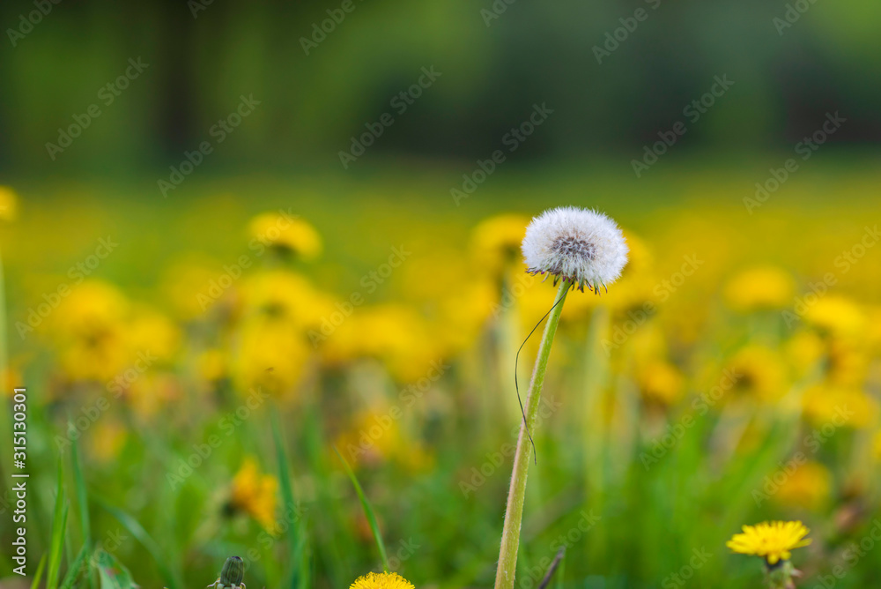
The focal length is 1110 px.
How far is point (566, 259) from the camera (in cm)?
45.6
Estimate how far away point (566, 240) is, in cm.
46.0
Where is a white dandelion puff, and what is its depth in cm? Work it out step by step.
Location: (575, 247)
Edges: (525, 236), (626, 258)
Apparent size = sqrt((626 - 525)^2 + (258 - 236)^2) = 103 px
Physical size: about 4.3 cm
Distance = focal length * physical size / apparent size = 1110 * 4.3 / 103 = 46.3 cm
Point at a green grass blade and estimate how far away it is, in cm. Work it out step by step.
Location: (366, 511)
Edges: (336, 446), (389, 569)
Apparent size = sqrt((389 - 336)^2 + (569 - 446)^2) = 134 px
Physical size: about 6.2 cm
Distance = focal length * physical size / apparent size = 1110 * 6.2 / 134 = 51.4 cm
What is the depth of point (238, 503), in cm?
63.2
